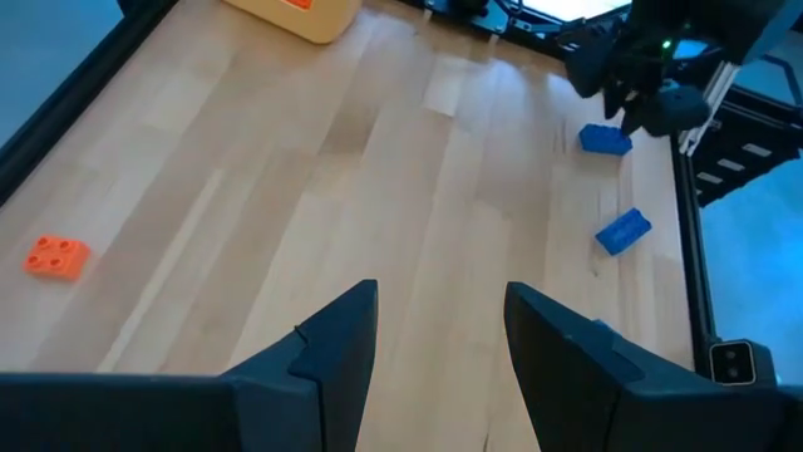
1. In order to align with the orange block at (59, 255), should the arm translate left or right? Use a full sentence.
Measured against the claw, the orange block at (59, 255) lies left.
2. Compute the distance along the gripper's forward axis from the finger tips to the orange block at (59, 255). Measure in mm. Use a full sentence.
In the gripper's forward direction, the gap from the tips to the orange block at (59, 255) measures 217 millimetres.
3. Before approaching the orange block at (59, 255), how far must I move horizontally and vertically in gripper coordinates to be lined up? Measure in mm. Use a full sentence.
To center the orange block at (59, 255) on the tool axis, the gripper moves 306 millimetres to the left and 82 millimetres down.
